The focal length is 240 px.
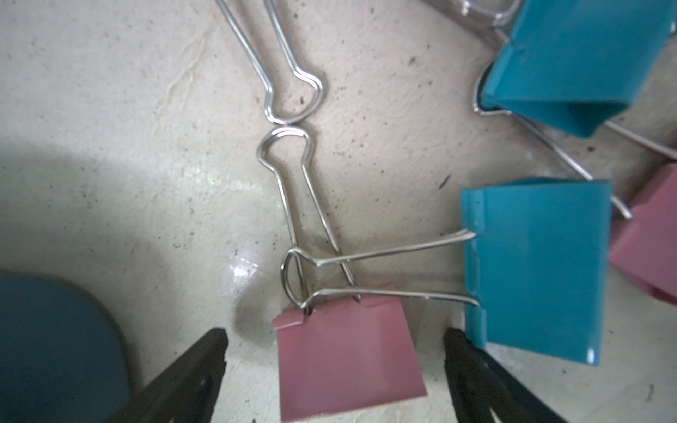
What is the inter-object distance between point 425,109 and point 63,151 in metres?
0.144

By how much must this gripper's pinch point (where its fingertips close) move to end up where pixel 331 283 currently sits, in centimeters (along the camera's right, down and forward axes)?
(-0.2, -2.3, 0.2)

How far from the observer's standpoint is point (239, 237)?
0.097m

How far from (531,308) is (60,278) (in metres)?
0.188

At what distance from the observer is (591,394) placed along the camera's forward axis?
9.6 cm

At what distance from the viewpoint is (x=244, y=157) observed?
9.2 centimetres

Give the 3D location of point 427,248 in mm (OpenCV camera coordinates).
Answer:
(36, 14, 92)

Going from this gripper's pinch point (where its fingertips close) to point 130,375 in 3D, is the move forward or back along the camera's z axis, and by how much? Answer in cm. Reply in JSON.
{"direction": "forward", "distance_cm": 1.8}

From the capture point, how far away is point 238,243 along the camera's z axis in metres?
0.098

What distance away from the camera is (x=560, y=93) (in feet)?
0.199

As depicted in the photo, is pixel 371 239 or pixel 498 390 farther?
pixel 371 239

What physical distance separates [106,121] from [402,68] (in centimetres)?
11.5

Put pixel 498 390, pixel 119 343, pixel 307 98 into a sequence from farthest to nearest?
pixel 119 343
pixel 307 98
pixel 498 390

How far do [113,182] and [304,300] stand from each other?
0.298 feet

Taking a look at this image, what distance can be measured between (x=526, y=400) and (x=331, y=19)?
0.395 ft

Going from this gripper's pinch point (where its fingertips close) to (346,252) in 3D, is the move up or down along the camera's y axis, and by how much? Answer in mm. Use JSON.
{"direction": "up", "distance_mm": 35}

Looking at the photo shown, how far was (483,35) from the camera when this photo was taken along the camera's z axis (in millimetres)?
79

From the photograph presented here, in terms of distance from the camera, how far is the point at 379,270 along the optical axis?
0.311 ft

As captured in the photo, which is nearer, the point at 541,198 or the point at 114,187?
the point at 541,198

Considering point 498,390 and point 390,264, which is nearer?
point 498,390

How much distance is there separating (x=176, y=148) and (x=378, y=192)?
0.265 feet

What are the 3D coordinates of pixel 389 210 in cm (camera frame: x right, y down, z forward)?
(2.1, 0.0, 9.1)

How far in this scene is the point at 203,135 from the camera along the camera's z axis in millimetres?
92

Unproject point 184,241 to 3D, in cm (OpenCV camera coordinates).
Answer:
(-6.3, 1.2, 10.0)

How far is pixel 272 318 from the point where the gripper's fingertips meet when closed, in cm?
2.9

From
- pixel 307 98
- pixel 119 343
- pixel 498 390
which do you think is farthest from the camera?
pixel 119 343

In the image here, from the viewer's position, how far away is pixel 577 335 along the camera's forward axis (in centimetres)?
6.9
